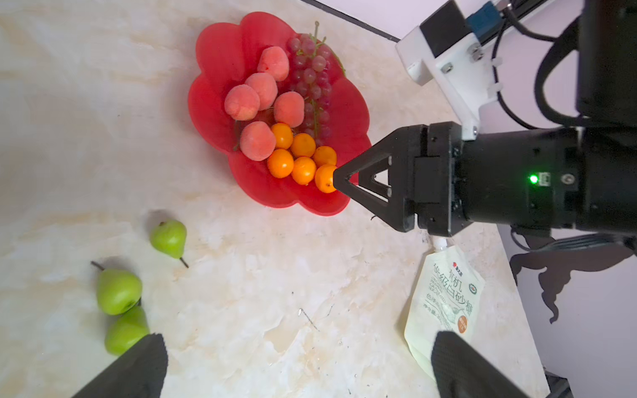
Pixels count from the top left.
Work out whether the spot at (270,123) or the spot at (512,252) is the more distant one.
=> The spot at (512,252).
Work out whether the spot at (349,327) or the spot at (250,267) is the more distant one.
=> The spot at (349,327).
Work out whether the spot at (11,304) or the spot at (378,263) is the more distant one.
=> The spot at (378,263).
How far away does the spot at (192,78) sit from the point where this was shot? No need to be exact.
=> 325mm.
What's the straight distance from the spot at (349,327) over to the spot at (378,263)? No need to be exact.
=> 97mm.
need distance the spot at (192,78) to the spot at (270,123)
No need to be exact.
=> 106mm.
